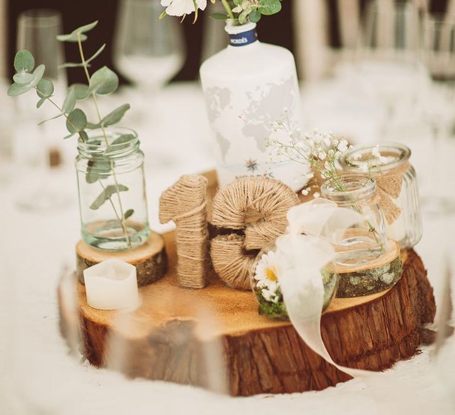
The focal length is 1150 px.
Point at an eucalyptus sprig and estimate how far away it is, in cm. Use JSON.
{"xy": [79, 117], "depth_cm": 112.1}
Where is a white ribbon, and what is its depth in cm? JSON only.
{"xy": [310, 266], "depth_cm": 101.9}
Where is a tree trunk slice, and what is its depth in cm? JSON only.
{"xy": [252, 336], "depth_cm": 105.3}
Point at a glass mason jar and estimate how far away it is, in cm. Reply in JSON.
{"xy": [112, 190], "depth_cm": 114.3}
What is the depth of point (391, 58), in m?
1.547
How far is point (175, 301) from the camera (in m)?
1.115
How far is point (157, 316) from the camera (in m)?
1.086
